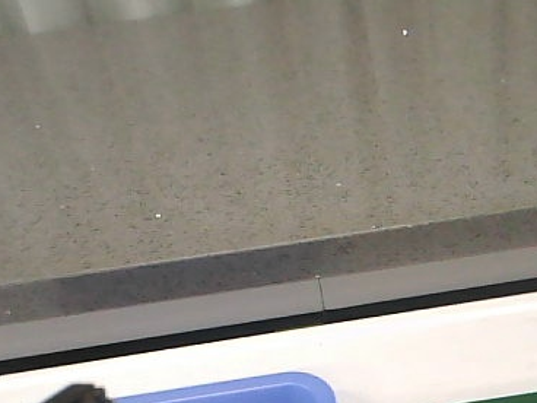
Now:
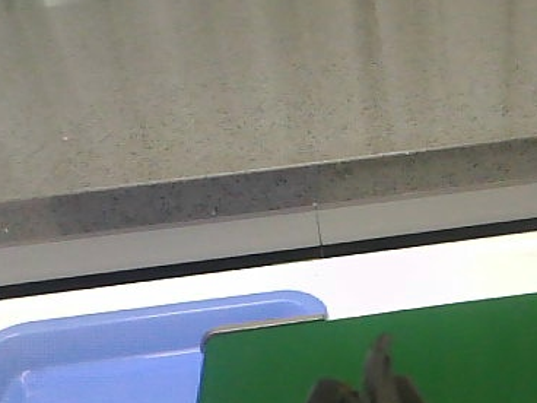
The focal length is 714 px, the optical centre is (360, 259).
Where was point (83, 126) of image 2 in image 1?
[80, 190]
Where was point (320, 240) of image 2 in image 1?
[323, 305]
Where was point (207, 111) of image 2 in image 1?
[205, 172]
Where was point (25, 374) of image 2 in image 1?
out of view
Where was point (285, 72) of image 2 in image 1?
[281, 121]
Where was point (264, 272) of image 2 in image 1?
[270, 342]
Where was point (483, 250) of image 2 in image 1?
[486, 314]
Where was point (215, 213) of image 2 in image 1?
[218, 288]
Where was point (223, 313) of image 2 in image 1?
[232, 399]
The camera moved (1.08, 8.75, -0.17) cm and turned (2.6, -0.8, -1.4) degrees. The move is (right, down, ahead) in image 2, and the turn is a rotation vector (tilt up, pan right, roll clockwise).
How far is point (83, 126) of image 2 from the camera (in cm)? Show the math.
Match in image 1: (80, 190)
Lens distortion: small
Without the rotation = (80, 190) rotated by (-2.6, 0.8, 1.4) degrees = (94, 216)
Shift in y = 216 - 126 = 90 px
Pixels from centre = 216 - 259 = -43 px
Depth = (focal length * move down - pixels from centre * move ahead) / shift = (714 * 8.75 - (-43) * (-0.17)) / 90 = (6247.5 - 7.31) / 90 = 6240.19 / 90 = 69.3 cm
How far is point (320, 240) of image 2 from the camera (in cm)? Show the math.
Match in image 1: (323, 305)
Lens distortion: small
Without the rotation = (323, 305) rotated by (-2.6, 0.8, 1.4) degrees = (331, 337)
Shift in y = 337 - 240 = 97 px
Pixels from centre = 337 - 259 = 78 px
Depth = (focal length * move down - pixels from centre * move ahead) / shift = (714 * 8.75 - 78 * (-0.17)) / 97 = (6247.5 - (-13.26)) / 97 = 6260.76 / 97 = 64.5 cm
